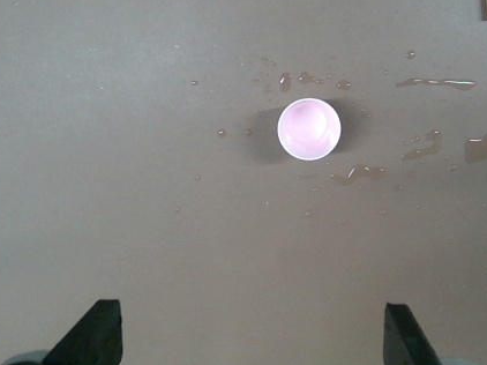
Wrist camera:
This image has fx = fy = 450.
Relative to the camera, the pink cup sits at a depth of 564 mm.
In this camera frame, the fingers aim at the pink cup once they move up.
With the gripper as reference, the pink cup sits to the right.
